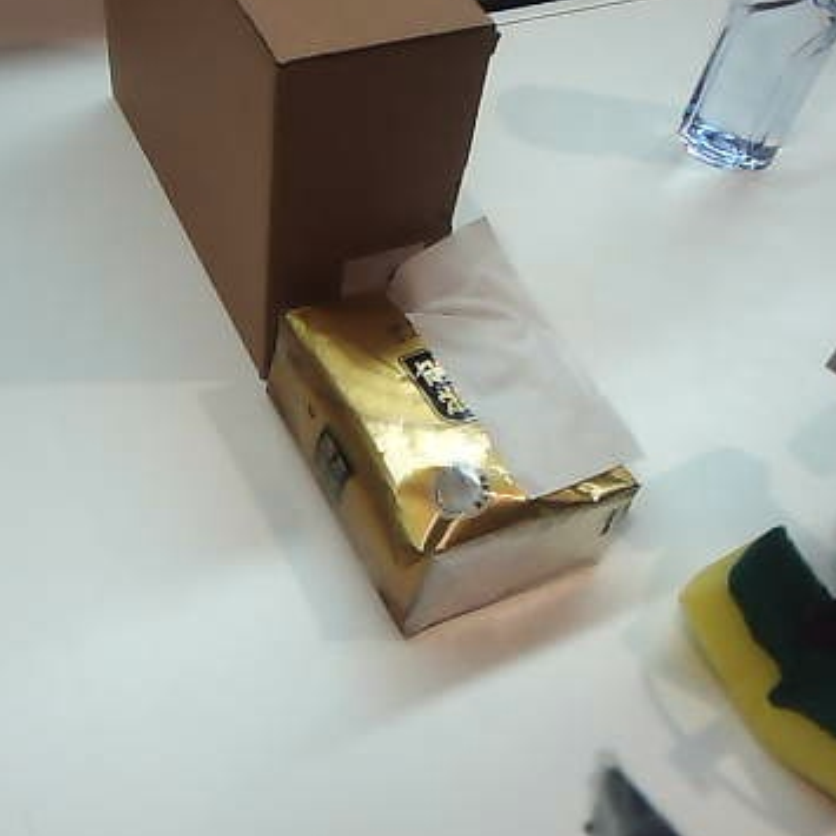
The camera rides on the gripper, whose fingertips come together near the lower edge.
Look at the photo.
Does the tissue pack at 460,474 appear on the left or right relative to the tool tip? Right.
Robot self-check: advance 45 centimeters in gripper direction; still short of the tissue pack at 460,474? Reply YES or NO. NO.
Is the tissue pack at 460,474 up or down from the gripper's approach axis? Down.
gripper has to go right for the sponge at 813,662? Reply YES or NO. YES.
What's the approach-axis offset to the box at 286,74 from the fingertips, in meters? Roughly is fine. ~0.32 meters.
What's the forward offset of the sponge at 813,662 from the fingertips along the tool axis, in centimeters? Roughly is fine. ~25 centimeters.
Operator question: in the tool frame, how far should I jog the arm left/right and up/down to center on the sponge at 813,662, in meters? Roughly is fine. Right: 0.19 meters and down: 0.22 meters.
